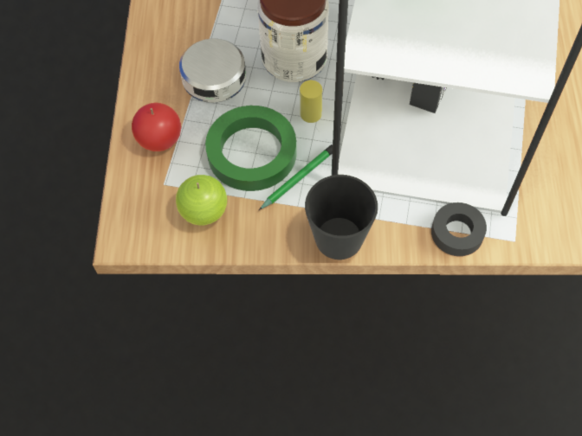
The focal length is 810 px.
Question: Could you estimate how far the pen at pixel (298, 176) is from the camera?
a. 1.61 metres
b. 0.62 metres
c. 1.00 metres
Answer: c.

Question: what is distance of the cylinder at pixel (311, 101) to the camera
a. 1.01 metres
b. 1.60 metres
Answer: a.

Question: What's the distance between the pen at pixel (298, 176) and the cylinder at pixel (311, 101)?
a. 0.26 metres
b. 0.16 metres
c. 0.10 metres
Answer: c.

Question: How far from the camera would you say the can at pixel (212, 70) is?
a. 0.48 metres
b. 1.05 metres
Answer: b.

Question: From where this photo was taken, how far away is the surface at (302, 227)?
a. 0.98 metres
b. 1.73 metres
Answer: a.

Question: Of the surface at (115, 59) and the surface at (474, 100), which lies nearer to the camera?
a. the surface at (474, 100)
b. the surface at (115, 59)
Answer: a.

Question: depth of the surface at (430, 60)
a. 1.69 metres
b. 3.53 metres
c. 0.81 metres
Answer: c.

